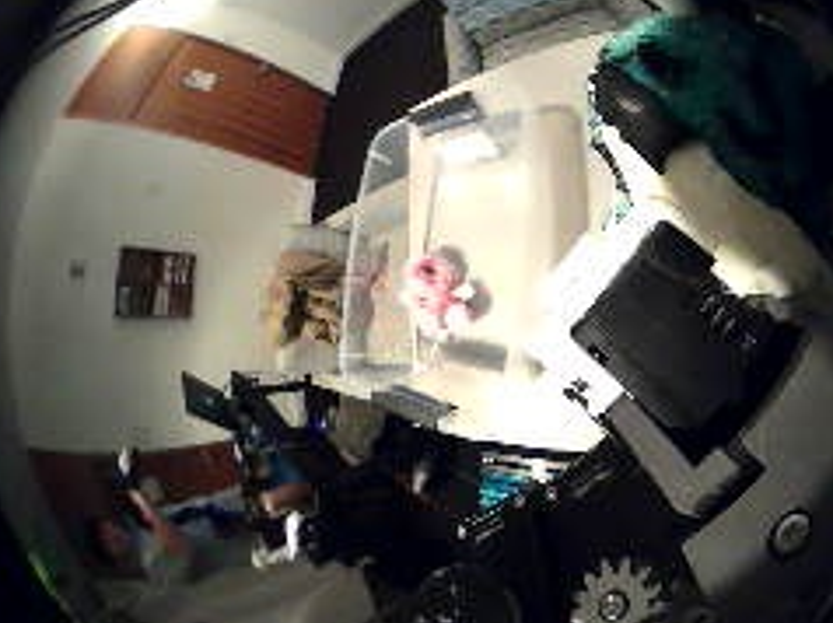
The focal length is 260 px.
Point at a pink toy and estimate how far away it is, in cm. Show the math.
Location: (439, 295)
Opposite edges: (413, 259), (457, 326)
Size in pixels = √((457 - 413)² + (326 - 259)²) = 80 px
Real size ≈ 13.7 cm
Depth = focal length × real size / size in pixels = 260 × 13.7 / 80 = 44.5 cm
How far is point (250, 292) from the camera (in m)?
2.131
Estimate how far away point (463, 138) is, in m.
0.385
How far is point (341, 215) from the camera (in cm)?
110.4
